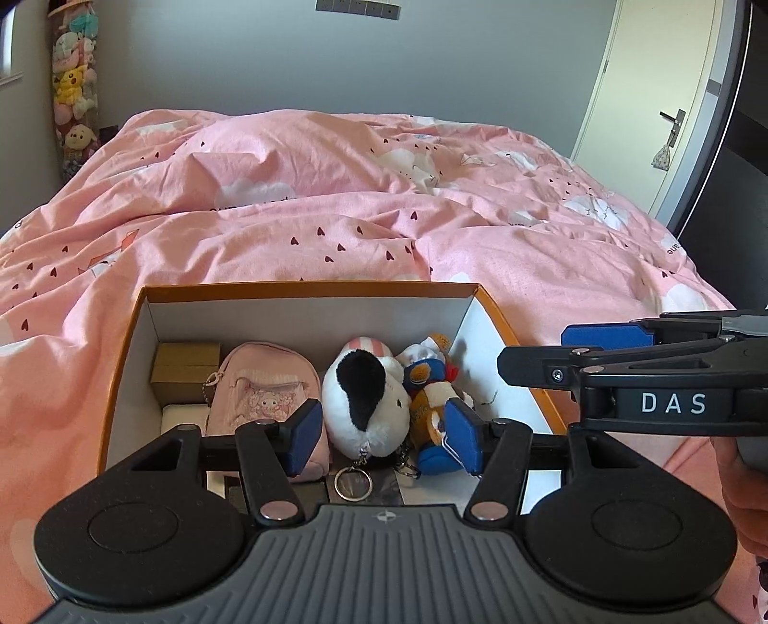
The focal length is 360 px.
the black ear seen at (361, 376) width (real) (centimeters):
2.9
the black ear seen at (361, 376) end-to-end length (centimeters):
4.5
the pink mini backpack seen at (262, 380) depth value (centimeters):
25.8
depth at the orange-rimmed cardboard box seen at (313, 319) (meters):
0.299
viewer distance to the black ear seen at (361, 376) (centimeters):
24.6
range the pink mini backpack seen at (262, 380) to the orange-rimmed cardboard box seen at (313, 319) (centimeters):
7.0
